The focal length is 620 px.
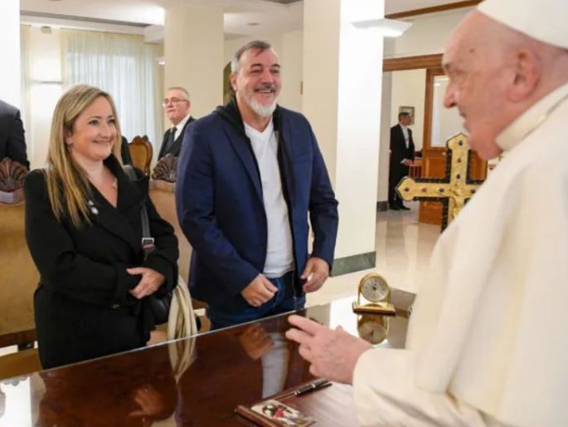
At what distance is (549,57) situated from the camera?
798 millimetres

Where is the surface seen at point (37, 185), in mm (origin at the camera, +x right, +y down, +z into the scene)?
(-726, -82, 1802)

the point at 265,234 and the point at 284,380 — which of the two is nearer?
the point at 284,380

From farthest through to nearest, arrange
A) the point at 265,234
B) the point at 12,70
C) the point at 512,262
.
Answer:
the point at 12,70 → the point at 265,234 → the point at 512,262

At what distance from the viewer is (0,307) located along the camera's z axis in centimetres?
212

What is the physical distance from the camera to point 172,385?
4.54ft

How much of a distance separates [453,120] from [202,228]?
34.7ft

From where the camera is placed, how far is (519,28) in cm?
80

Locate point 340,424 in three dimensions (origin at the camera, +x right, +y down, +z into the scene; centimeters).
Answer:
(11, 40, 118)

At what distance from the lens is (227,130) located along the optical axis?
220 centimetres

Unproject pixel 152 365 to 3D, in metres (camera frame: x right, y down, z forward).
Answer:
(-0.32, 0.37, 1.50)

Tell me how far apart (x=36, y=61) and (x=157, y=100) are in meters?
2.11

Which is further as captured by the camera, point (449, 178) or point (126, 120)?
point (126, 120)

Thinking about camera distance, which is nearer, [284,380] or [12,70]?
[284,380]

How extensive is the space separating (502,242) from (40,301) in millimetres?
1499

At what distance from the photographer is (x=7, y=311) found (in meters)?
2.14

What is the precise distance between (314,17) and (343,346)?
16.1 ft

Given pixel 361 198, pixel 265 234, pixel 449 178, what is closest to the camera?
pixel 449 178

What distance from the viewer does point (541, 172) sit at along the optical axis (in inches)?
29.1

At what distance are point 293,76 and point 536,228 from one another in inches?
374

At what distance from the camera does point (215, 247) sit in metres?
2.12

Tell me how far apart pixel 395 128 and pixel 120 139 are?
879cm

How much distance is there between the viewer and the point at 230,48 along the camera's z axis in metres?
11.3
